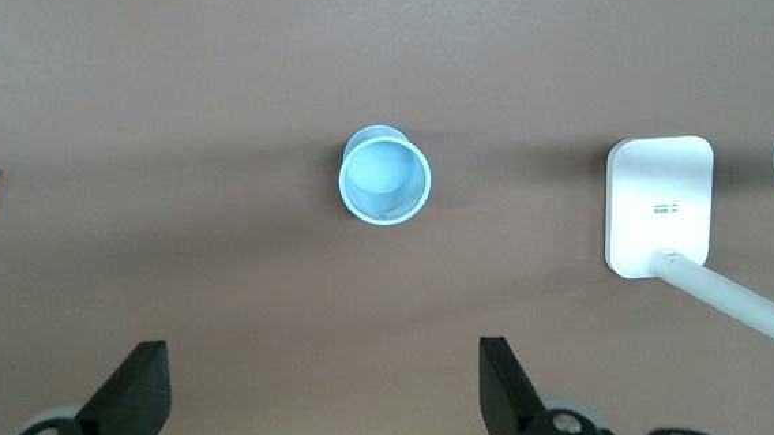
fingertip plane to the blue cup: 425mm.
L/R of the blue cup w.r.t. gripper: Right.
